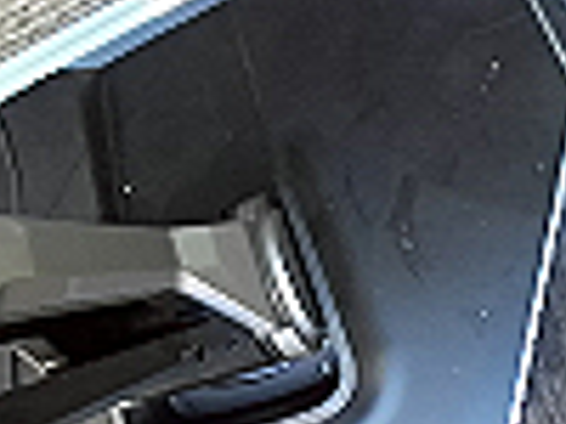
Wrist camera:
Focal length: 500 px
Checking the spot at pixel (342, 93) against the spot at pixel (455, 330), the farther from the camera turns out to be the spot at pixel (342, 93).
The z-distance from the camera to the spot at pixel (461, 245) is 38.2 cm.
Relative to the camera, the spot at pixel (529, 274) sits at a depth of 36.4 cm.
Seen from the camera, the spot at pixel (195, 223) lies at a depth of 48.1 cm.
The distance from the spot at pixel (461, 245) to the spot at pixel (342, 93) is 16.3 cm.
